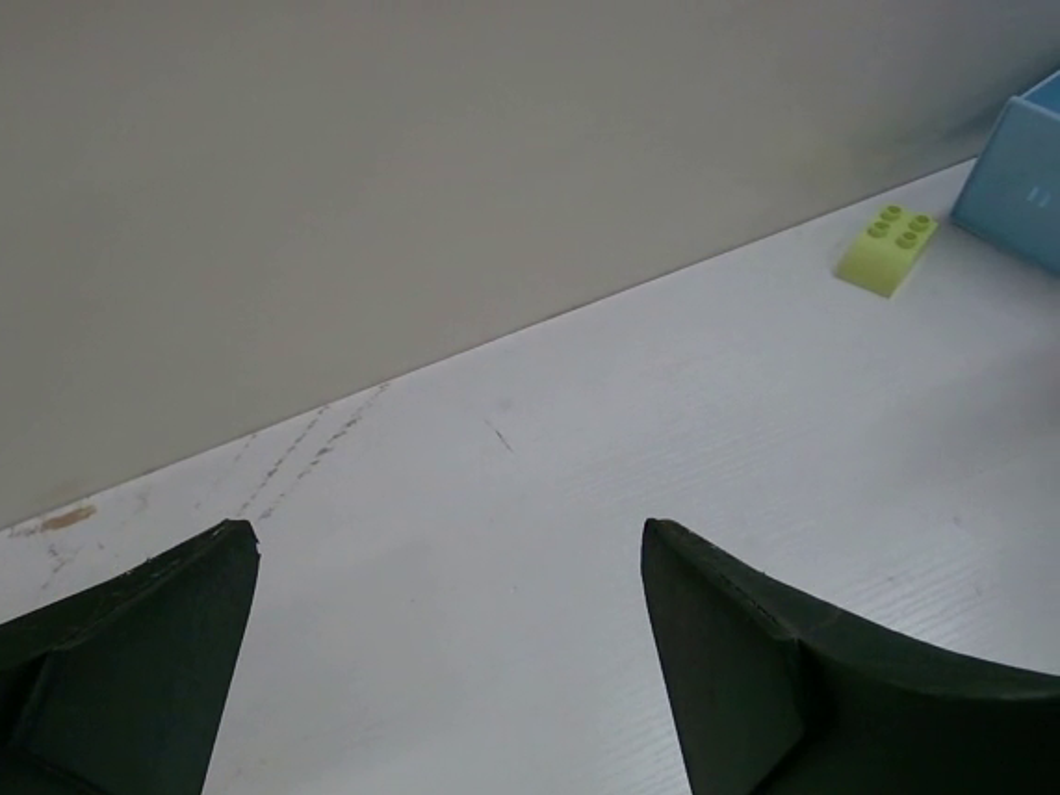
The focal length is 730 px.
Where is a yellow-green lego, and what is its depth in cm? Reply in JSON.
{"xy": [880, 259], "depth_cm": 40.0}
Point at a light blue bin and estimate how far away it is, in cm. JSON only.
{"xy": [1008, 205], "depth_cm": 39.7}
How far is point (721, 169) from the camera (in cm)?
38.3
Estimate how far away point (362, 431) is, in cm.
40.2
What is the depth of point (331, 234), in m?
0.327
